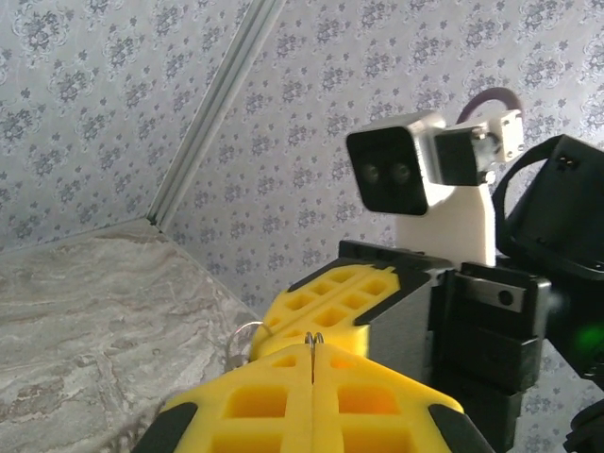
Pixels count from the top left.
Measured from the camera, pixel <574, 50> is 56.9 centimeters away.
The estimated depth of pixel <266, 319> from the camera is 14.2 centimeters.
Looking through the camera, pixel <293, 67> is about 73.1 centimeters away.
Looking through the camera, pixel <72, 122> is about 54.9 centimeters away.
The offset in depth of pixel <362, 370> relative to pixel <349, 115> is -63.9 centimeters.
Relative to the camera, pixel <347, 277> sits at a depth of 16.1 centimeters.
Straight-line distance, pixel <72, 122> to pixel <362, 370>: 62.5 centimeters.
